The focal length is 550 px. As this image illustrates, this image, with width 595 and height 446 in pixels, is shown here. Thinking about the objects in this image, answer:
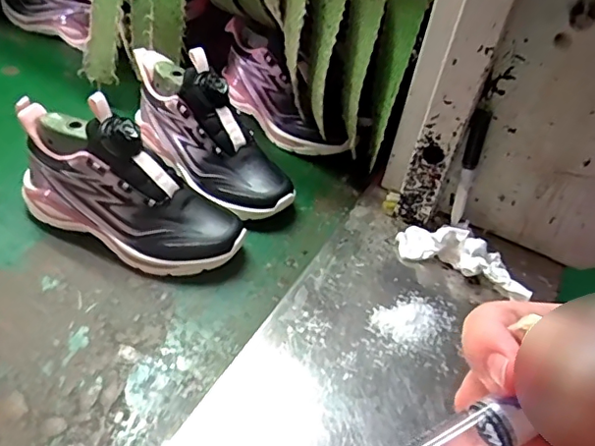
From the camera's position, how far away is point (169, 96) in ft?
2.048

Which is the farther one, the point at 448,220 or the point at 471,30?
the point at 448,220

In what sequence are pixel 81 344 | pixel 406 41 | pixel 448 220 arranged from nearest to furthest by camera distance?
1. pixel 81 344
2. pixel 406 41
3. pixel 448 220

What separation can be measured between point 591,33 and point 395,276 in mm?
274

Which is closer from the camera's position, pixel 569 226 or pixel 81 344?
pixel 81 344

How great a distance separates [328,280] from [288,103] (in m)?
0.272

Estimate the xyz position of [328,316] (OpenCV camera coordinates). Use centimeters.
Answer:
(2.9, 8.7, 50.7)

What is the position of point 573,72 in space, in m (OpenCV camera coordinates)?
(0.239, -0.131, 0.474)

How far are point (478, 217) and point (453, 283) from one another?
93 millimetres

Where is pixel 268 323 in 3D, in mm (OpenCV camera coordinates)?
(-26, 90, 488)

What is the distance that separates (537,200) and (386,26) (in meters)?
0.237

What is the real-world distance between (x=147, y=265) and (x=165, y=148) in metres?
0.160

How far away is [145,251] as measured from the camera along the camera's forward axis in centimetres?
54.0

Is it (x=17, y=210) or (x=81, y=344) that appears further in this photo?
(x=17, y=210)

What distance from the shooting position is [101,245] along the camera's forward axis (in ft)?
1.870

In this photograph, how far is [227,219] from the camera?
0.561m

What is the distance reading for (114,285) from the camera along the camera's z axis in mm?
537

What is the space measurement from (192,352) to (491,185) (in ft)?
1.149

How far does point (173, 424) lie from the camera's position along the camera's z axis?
44.1 cm

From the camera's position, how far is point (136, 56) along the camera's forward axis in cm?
65.2

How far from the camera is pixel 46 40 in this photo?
2.810 feet

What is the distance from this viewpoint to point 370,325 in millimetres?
505

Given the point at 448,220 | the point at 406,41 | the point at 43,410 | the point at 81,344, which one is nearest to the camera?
the point at 43,410
